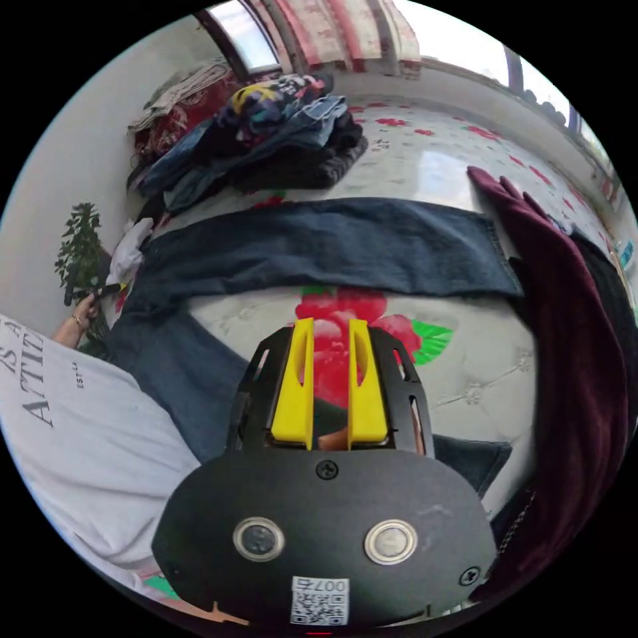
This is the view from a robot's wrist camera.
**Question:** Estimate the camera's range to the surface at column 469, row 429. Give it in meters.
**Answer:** 0.210

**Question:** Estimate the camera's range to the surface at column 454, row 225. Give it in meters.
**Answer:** 0.319

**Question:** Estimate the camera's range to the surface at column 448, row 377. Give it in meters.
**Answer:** 0.245

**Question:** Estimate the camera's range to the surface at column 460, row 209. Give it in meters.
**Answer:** 0.329

